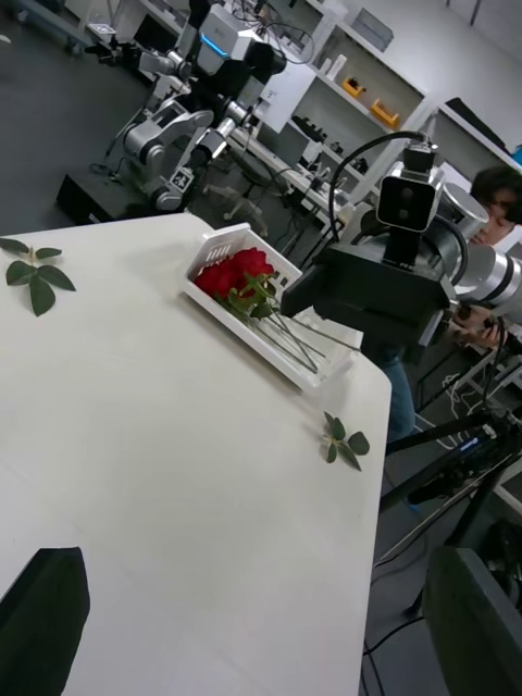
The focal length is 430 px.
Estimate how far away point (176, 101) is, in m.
2.10
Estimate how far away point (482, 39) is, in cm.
468.9
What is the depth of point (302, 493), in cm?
62.5
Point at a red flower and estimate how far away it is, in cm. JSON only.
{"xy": [220, 278], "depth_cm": 80.9}
